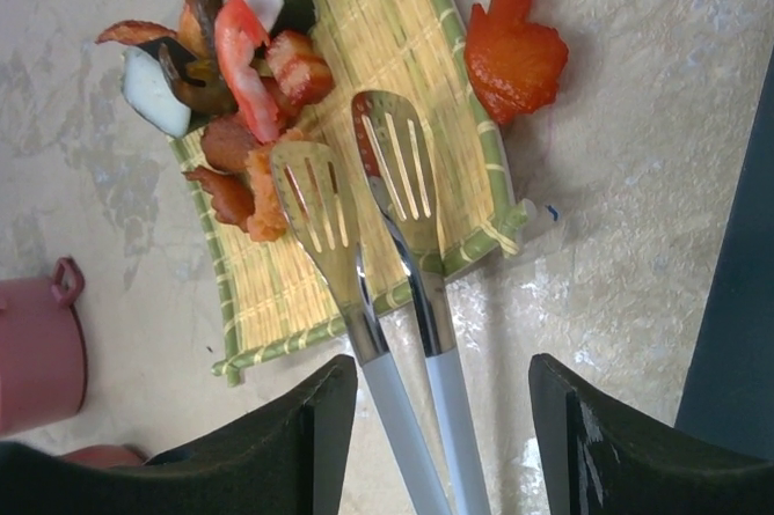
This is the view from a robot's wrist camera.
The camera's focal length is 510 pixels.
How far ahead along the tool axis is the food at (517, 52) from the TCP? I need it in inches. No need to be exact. 4 inches
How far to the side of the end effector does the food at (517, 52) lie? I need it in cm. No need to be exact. 3 centimetres to the right
